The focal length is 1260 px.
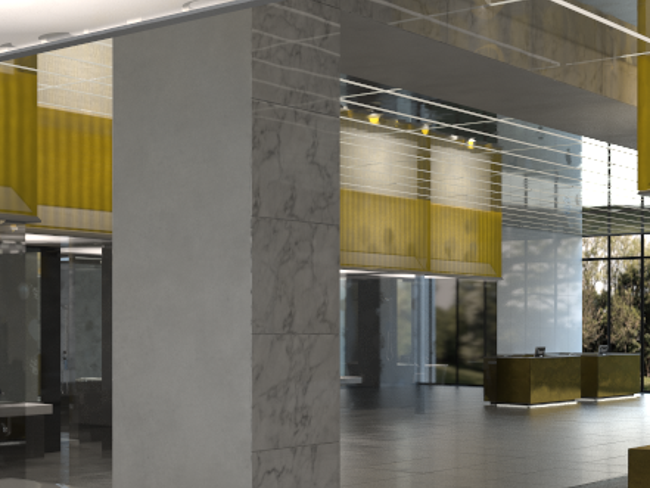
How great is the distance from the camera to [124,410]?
11509 millimetres

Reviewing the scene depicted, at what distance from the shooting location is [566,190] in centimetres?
3408

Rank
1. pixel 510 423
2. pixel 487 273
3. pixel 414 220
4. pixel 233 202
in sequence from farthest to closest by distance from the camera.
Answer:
pixel 487 273 → pixel 414 220 → pixel 510 423 → pixel 233 202

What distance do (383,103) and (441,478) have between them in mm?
6011

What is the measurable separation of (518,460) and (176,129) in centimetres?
1422

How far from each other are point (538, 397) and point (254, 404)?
30817mm

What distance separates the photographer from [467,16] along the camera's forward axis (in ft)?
46.5

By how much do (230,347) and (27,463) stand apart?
11.7 m

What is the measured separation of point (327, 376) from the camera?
11.7 metres

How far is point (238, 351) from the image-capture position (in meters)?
10.8

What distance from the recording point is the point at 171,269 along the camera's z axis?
11274mm

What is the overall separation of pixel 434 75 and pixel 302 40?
13.6 ft

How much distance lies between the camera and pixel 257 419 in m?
10.8

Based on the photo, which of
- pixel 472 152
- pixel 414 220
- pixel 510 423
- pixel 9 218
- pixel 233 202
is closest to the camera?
pixel 233 202

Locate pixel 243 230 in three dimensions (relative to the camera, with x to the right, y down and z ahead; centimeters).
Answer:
(-70, -11, 1086)

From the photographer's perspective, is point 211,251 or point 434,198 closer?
point 211,251

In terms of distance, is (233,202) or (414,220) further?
(414,220)

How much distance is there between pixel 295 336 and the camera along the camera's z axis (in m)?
11.3

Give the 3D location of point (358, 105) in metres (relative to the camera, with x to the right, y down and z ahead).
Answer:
(0.48, -2.16, 20.44)

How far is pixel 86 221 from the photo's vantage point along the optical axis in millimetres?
20118

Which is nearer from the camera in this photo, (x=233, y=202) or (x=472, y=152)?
(x=233, y=202)

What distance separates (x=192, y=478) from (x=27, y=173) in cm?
726

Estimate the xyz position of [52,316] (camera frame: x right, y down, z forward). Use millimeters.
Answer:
(-5155, 1354, 23481)
